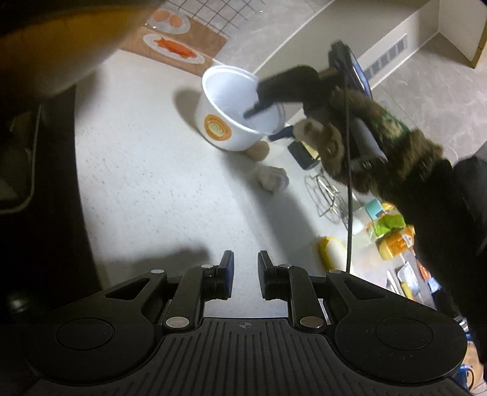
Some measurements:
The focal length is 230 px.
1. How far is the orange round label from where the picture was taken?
about 30.4 centimetres
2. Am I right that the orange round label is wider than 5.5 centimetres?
no
